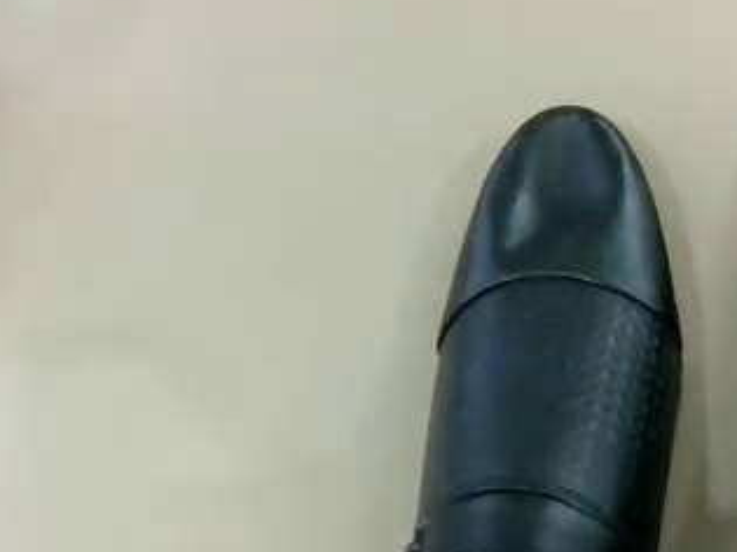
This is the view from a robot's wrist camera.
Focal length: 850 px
Question: How far away does the inner shoe near (546, 454) sit from the point where this was shot? Use cm.
Answer: Estimated at 22.9 cm.

Question: Which is nearer to us in this shot, the spot at (384, 141) or the spot at (5, 447)?
Answer: the spot at (384, 141)

Question: Between the spot at (368, 426) and the spot at (129, 26), what's closest to the camera?
Answer: That would be the spot at (368, 426).

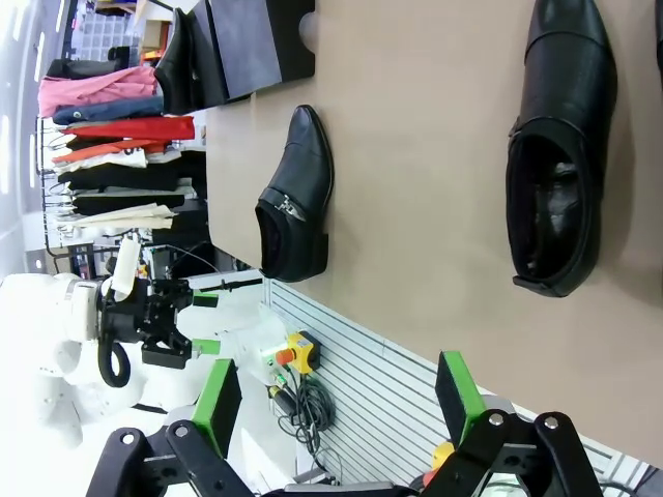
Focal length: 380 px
Question: How far away does the stand near (250, 42) sit from the point where this was shot? Use cm.
Answer: Estimated at 55.1 cm.

Question: Which is nearer to us in this shot, the spot at (449, 61) or the spot at (423, 329)?
Answer: the spot at (449, 61)

Question: Between the spot at (70, 236) and the spot at (554, 55), what's closest to the camera?
Answer: That would be the spot at (554, 55).

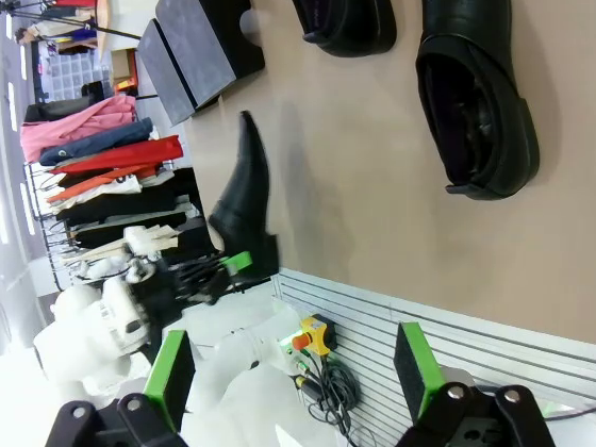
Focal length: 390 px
Question: How far away does the low matte-black sloped stand near (197, 42) sit from the point where this was shot? Use cm.
Answer: Estimated at 63.7 cm.

Question: Which is nearer to us in this shot, the spot at (150, 155) or the spot at (9, 425)?
Answer: the spot at (9, 425)

Question: Between the spot at (584, 232) and the spot at (69, 44), what's closest to the camera?
Answer: That would be the spot at (584, 232).

